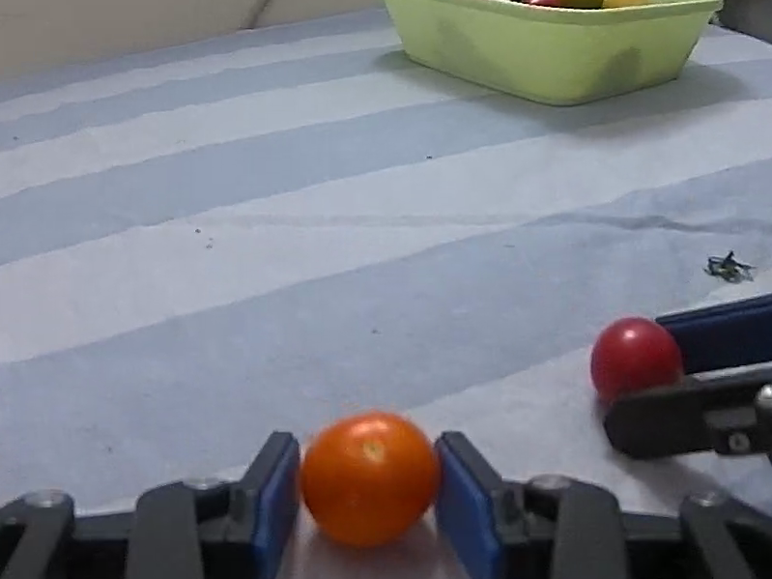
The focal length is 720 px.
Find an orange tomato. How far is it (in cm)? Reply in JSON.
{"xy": [372, 471], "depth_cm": 13.2}
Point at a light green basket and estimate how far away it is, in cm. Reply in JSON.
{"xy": [555, 56], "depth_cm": 32.6}
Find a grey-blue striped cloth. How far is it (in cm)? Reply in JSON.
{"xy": [109, 275], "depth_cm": 23.0}
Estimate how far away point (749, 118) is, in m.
0.346
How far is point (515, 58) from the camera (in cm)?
34.2
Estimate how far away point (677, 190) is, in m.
0.276
